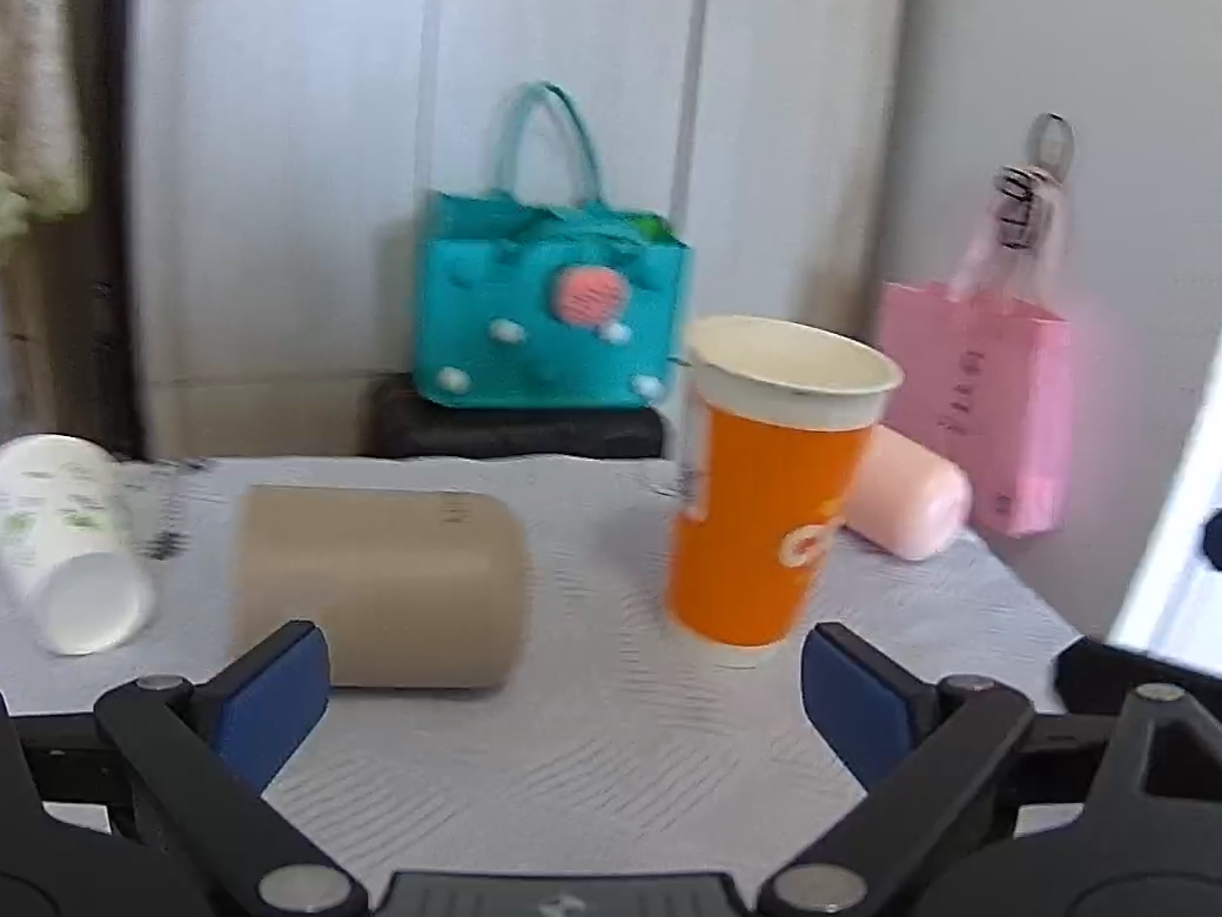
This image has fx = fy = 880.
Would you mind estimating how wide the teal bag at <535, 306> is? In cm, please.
Roughly 29.2 centimetres.
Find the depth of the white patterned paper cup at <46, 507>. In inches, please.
Roughly 12.2 inches.
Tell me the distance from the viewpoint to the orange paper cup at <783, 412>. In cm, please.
Roughly 30.6 centimetres.
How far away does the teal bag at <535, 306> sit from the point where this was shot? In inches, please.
Roughly 36.7 inches.
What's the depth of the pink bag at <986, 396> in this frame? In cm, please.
Roughly 97.9 centimetres.
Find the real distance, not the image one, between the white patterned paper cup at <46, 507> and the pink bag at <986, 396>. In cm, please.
Roughly 99.3 centimetres.
